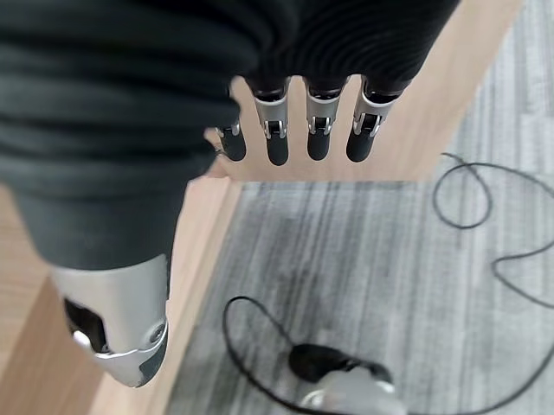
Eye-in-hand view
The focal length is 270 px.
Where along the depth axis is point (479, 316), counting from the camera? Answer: 50.2 centimeters
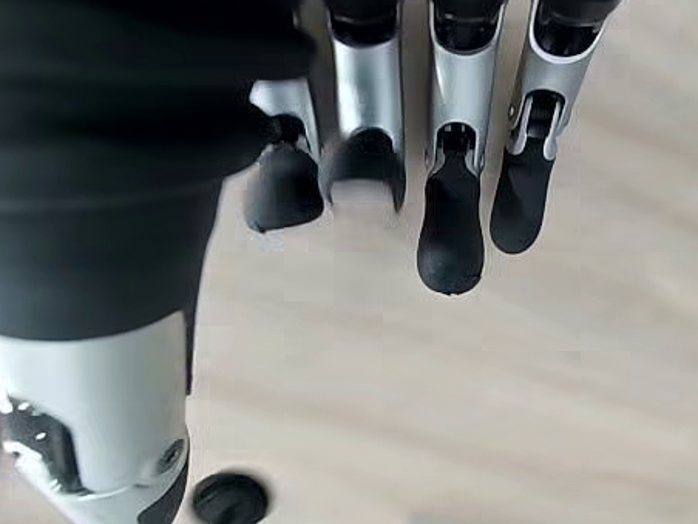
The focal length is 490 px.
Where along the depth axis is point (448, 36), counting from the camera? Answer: 12.2 centimeters
